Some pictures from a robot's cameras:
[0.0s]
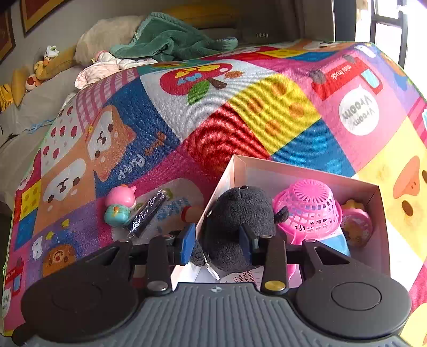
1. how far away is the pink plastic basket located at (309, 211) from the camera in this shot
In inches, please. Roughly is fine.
approximately 7 inches
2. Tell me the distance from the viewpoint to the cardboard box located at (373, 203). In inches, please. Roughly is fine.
approximately 7 inches
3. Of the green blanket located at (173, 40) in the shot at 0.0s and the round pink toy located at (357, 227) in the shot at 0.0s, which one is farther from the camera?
the green blanket
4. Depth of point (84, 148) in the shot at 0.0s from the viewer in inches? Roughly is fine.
approximately 15 inches
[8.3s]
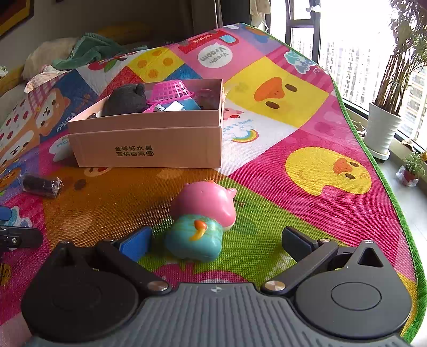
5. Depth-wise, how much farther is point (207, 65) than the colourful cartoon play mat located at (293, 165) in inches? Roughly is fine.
approximately 7 inches
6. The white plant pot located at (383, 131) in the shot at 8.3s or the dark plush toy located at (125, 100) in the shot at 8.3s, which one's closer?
the dark plush toy
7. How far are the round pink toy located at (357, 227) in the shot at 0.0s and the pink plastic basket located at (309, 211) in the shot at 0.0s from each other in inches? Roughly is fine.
approximately 3 inches
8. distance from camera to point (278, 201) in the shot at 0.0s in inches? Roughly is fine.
approximately 8 inches
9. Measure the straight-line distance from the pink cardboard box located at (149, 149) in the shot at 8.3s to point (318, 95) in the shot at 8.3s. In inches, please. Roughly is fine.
approximately 16 inches
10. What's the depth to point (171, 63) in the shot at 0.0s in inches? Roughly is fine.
approximately 18 inches
